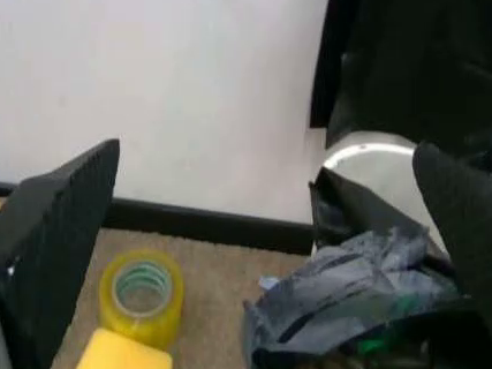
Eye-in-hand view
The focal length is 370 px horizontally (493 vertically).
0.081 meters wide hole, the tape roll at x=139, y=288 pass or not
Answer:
No.
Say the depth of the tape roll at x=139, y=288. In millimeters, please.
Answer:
588 millimeters.
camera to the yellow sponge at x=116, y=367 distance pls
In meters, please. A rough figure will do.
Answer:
0.48 meters.
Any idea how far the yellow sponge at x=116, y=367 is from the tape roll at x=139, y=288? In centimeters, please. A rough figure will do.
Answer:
12 centimeters.
